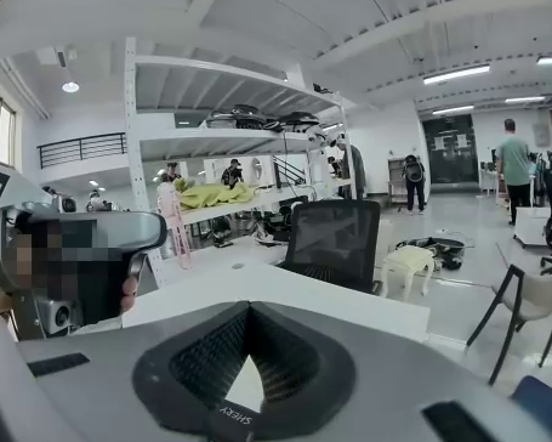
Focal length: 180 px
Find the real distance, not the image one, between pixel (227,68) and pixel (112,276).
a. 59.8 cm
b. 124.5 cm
b. 124.5 cm
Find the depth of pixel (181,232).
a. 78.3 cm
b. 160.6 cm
a. 78.3 cm
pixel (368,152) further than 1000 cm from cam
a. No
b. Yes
a. No
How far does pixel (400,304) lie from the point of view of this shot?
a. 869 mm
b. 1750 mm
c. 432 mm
c. 432 mm
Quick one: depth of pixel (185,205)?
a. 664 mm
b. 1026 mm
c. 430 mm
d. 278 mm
b. 1026 mm
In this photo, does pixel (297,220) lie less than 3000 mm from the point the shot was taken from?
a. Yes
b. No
a. Yes
